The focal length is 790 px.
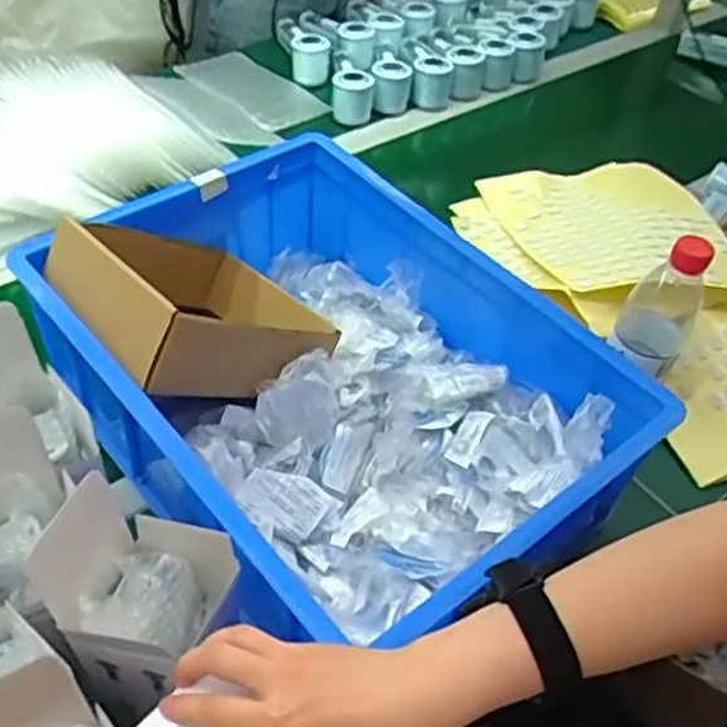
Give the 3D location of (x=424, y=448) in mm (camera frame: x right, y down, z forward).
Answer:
(53, 74, 685)

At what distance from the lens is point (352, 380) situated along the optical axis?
721mm

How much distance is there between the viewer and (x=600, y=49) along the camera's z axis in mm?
1278

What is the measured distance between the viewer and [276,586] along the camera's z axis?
500 millimetres

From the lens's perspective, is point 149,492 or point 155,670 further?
point 149,492

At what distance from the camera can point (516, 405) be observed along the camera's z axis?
2.342 feet

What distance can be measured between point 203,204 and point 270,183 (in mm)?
87

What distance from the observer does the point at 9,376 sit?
21.12 inches

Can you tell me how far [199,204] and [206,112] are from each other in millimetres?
385

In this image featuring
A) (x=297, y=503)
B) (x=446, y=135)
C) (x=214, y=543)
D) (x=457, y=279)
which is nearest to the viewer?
(x=214, y=543)

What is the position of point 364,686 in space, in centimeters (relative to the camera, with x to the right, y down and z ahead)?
(0.1, 16.5, 40.0)

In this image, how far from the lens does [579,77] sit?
126.7 centimetres

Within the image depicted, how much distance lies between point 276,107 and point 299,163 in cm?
31.8

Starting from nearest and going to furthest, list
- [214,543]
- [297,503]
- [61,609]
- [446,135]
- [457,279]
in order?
[61,609], [214,543], [297,503], [457,279], [446,135]

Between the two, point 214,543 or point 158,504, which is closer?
point 214,543

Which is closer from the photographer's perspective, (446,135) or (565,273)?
(565,273)

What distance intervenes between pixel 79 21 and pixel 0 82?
1.566 feet

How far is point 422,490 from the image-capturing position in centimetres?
67.5

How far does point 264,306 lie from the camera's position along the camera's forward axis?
0.78 meters

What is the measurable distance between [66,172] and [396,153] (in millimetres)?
506

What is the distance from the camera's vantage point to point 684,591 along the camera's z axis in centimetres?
40.1

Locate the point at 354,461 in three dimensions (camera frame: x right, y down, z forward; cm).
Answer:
(-0.8, 8.6, 69.1)

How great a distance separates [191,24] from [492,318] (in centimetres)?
89.8
